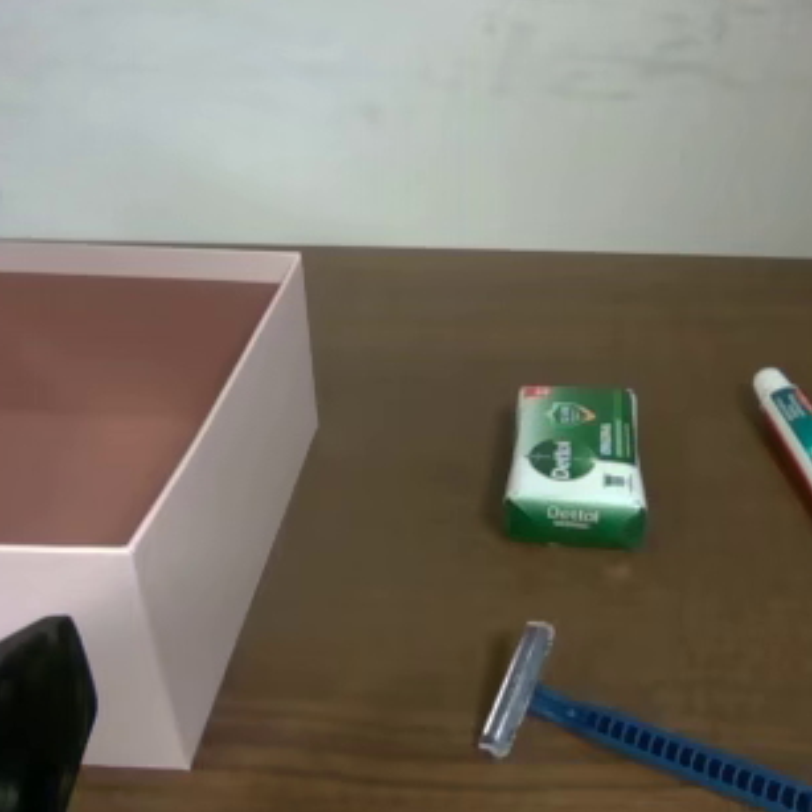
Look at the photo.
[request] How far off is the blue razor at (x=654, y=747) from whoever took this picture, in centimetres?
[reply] 27.0 cm
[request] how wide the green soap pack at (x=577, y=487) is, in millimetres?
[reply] 53 mm
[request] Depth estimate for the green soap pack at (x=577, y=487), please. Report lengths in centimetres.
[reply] 34.7 cm
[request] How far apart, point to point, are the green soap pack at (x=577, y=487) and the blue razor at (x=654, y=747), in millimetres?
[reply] 105 mm
